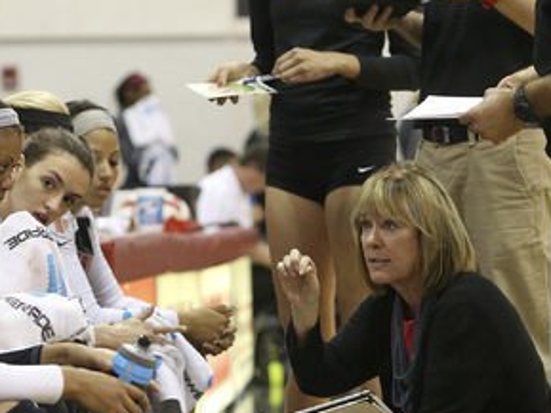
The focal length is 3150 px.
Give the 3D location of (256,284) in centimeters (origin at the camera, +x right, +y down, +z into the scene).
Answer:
(-14, 57, 2287)

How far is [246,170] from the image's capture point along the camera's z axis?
2331cm

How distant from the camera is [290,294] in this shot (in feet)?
25.0

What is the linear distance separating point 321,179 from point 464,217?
961 mm

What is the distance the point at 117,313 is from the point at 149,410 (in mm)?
1490

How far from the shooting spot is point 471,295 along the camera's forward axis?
292 inches

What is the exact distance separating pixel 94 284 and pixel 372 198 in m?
1.53

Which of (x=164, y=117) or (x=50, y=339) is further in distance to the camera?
(x=164, y=117)

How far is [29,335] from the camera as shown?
6839mm

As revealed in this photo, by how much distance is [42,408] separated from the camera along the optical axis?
625 cm

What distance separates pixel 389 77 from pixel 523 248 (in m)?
1.07

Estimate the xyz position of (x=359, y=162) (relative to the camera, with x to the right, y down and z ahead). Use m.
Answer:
(0.25, -0.13, 9.21)

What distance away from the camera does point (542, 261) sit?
8293 millimetres

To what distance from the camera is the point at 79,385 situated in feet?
20.2

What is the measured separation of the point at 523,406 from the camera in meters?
7.53

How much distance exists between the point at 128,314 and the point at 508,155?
122 centimetres

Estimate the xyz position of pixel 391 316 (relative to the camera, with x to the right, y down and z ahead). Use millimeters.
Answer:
(293, 279, 7946)

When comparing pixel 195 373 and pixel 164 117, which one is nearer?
pixel 195 373

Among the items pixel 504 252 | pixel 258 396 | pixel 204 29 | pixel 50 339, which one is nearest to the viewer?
pixel 50 339

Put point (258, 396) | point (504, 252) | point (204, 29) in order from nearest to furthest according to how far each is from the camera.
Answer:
1. point (504, 252)
2. point (258, 396)
3. point (204, 29)

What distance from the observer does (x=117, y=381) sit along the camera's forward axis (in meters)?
6.24

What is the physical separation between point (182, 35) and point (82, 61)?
96 cm

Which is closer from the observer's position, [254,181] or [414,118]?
[414,118]
